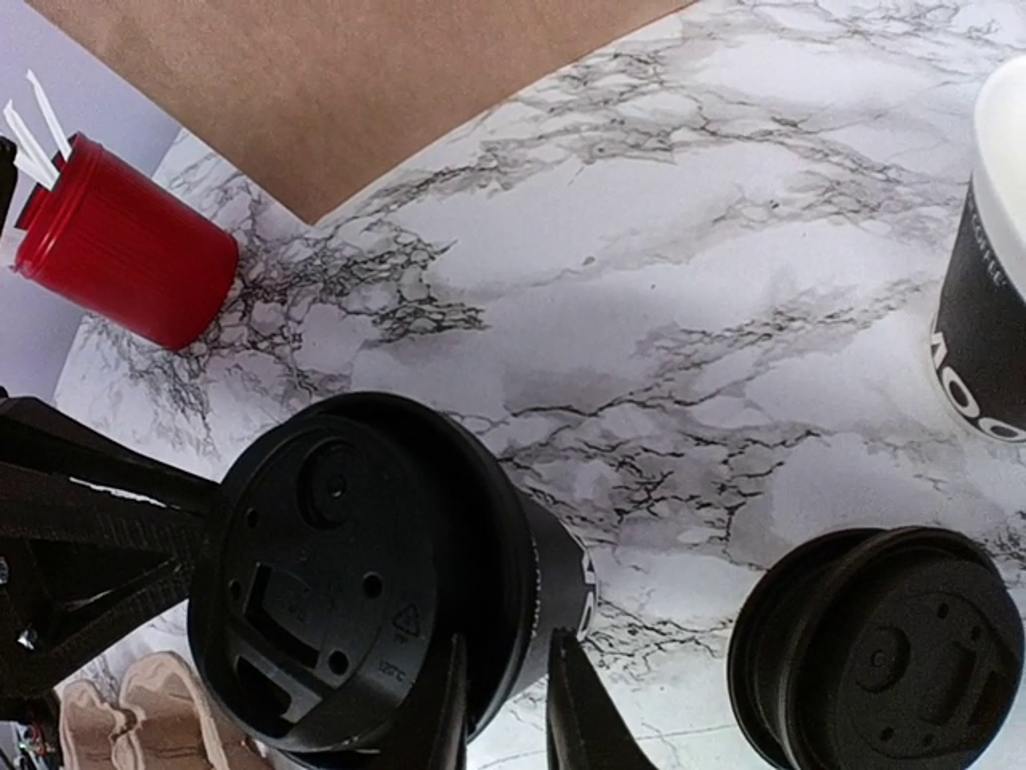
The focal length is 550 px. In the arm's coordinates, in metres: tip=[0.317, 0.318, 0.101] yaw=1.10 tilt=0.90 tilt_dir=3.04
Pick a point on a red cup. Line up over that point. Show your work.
Red cup: at (113, 241)
Spot straight below the gripper: (506, 660)
Gap right in the image ≈ -0.275 m
Gap up in the image ≈ 0.202 m
Image right, in the arm's axes = (cos(yaw), sin(yaw)) = (cos(1.10), sin(1.10)) = (0.454, 0.891)
Image up, in the arm's axes = (-sin(yaw), cos(yaw)) = (-0.891, 0.454)
Move = gap right × image right + gap up × image up = -0.275 × (0.454, 0.891) + 0.202 × (-0.891, 0.454) = (-0.305, -0.153) m
Target = tip + move = (0.317, 0.318) + (-0.305, -0.153) = (0.012, 0.165) m
Length of the move = √((-0.305)² + (-0.153)²) = 0.341 m
Lined up to begin with (within 0.02 m)? 0.341 ≥ 0.02, so no
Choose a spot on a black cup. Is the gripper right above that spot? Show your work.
Black cup: at (375, 538)
Spot straight below the gripper: (506, 660)
Gap right in the image ≈ -0.023 m
Gap up in the image ≈ 0.024 m
Image right, in the arm's axes = (cos(yaw), sin(yaw)) = (cos(1.10), sin(1.10)) = (0.454, 0.891)
Image up, in the arm's axes = (-sin(yaw), cos(yaw)) = (-0.891, 0.454)
Move = gap right × image right + gap up × image up = -0.023 × (0.454, 0.891) + 0.024 × (-0.891, 0.454) = (-0.032, -0.010) m
Target = tip + move = (0.317, 0.318) + (-0.032, -0.010) = (0.285, 0.308) m
Length of the move = √((-0.032)² + (-0.010)²) = 0.034 m
Lined up (within 0.02 m)? 0.034 ≥ 0.02, so no
